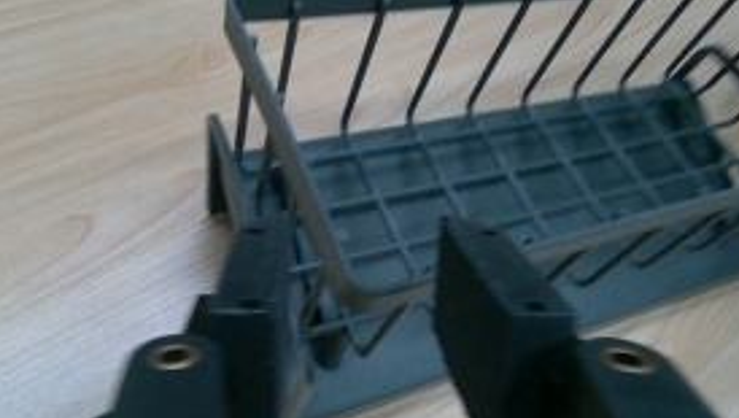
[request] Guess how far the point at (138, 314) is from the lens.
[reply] I'd estimate 19.9 centimetres.
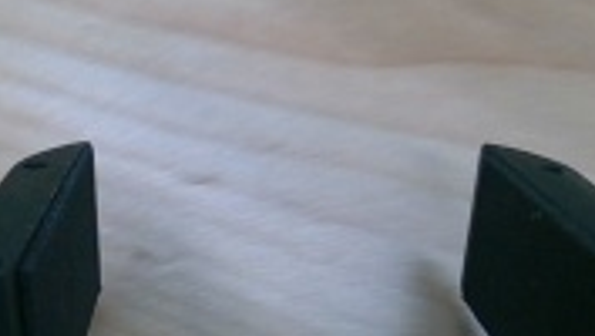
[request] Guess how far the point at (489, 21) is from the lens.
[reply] I'd estimate 14.0 centimetres.
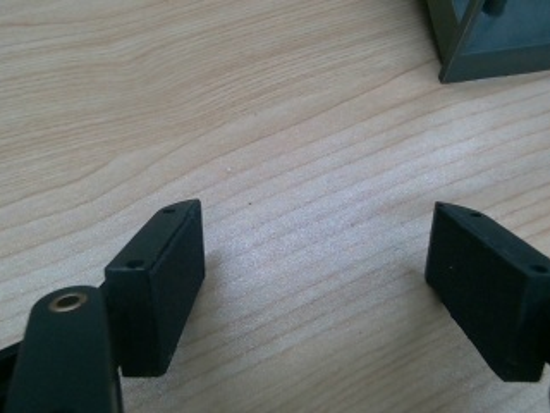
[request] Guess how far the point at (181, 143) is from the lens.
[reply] I'd estimate 13.4 centimetres.
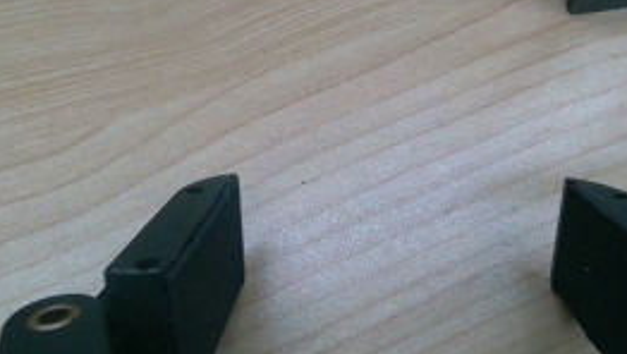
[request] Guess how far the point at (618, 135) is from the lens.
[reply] I'd estimate 12.3 centimetres.
